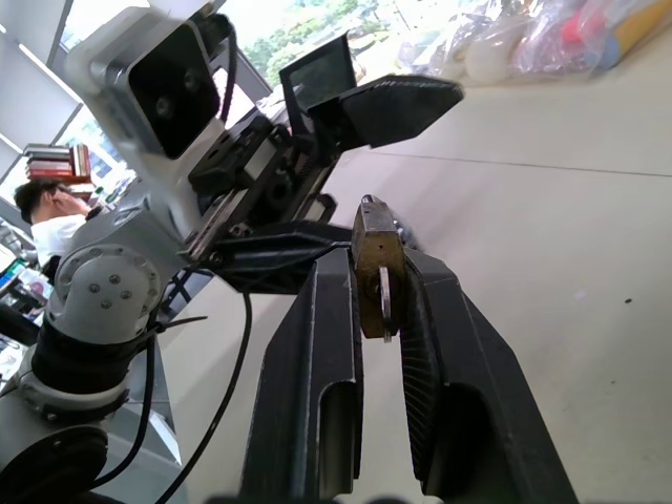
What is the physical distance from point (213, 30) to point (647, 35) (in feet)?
1.282

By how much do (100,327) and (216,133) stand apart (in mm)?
129

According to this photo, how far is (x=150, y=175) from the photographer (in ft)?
0.547

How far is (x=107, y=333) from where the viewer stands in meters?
0.231

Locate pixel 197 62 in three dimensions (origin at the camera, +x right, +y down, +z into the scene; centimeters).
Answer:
(-5.2, -7.5, 16.3)

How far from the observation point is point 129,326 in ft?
0.769

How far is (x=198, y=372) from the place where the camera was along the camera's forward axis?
48.6 centimetres

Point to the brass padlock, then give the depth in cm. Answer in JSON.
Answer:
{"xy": [376, 275], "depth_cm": 9.0}

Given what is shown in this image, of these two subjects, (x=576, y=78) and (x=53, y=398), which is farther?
(x=576, y=78)

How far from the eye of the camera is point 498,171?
371 mm

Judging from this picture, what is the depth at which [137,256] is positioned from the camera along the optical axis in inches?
8.72

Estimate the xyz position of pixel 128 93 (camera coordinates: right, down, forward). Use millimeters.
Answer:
(-69, -54, 142)

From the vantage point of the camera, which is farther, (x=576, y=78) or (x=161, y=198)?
(x=576, y=78)

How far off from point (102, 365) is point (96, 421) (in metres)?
0.047

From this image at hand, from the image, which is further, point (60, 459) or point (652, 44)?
point (652, 44)

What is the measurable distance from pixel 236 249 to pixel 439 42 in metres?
0.516

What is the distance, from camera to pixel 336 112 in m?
0.187

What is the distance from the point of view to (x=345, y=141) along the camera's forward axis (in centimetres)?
19.5
